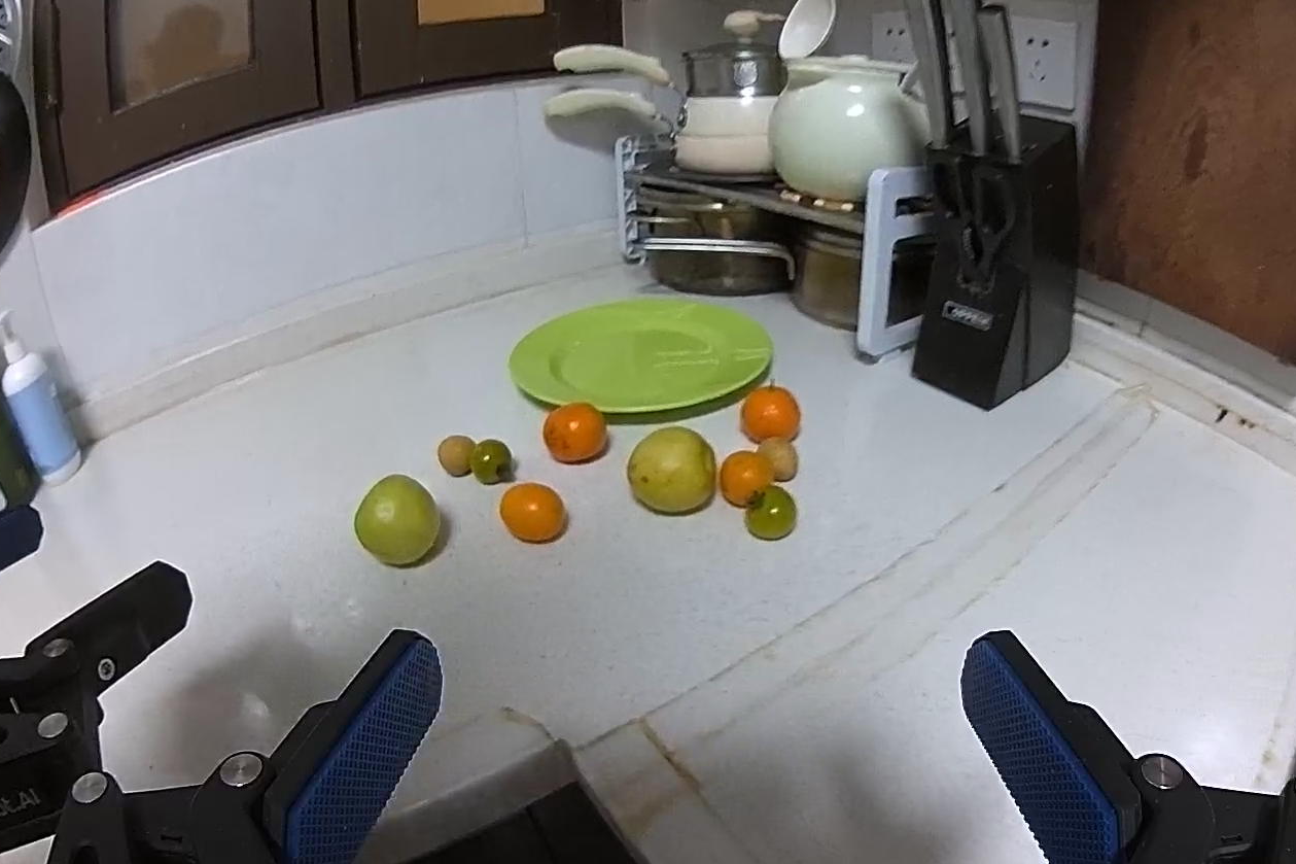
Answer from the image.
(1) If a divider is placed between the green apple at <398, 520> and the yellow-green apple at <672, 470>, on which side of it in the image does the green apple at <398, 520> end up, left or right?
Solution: left
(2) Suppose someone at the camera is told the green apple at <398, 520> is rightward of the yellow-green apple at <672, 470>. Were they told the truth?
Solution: no
